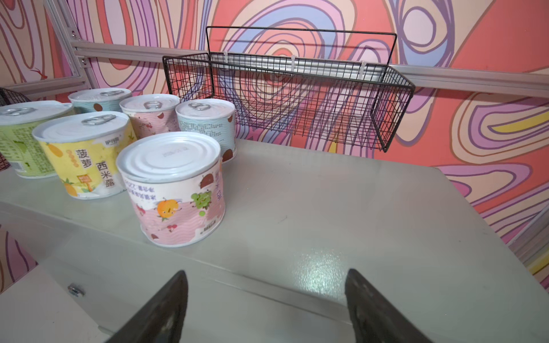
Question: Longest side of the pink can near (168, 166) — how long?
Answer: Approx. 9.8 centimetres.

Question: Give me the range from the camera to the blue can near (204, 116).
Answer: Approx. 23.7 centimetres.

